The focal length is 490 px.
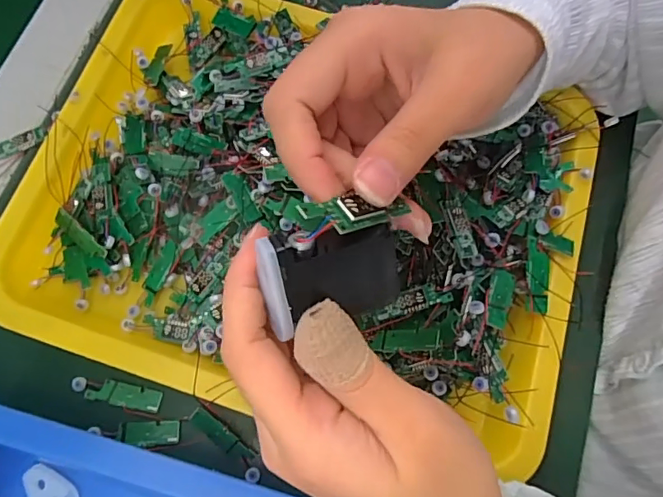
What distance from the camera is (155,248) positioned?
1.000 ft

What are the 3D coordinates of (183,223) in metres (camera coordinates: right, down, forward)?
(-0.090, -0.015, 0.291)

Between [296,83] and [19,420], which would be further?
[19,420]

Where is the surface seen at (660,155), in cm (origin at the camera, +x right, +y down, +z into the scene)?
(18.3, -5.2, 27.9)

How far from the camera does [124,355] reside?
0.862ft

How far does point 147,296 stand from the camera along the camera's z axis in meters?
0.29

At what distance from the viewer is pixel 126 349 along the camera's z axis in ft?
0.87

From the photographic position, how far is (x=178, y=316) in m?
0.29

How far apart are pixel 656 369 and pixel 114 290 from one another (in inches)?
11.77

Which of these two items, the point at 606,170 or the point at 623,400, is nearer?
the point at 623,400

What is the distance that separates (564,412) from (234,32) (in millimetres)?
322

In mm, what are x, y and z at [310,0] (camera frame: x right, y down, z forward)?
(-16, -189, 368)

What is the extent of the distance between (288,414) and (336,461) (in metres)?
0.02

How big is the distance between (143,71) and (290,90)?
222 mm

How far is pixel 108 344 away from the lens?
26.4 cm

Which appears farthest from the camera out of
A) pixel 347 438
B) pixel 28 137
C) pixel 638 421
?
pixel 28 137

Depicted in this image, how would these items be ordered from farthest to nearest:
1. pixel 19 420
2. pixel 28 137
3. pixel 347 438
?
pixel 28 137 > pixel 19 420 > pixel 347 438

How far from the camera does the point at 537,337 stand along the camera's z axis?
283mm

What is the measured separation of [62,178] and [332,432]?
0.24 metres

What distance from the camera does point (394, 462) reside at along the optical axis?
5.69 inches

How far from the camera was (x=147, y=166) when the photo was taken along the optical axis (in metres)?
0.30

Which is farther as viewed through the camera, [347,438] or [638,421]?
[638,421]
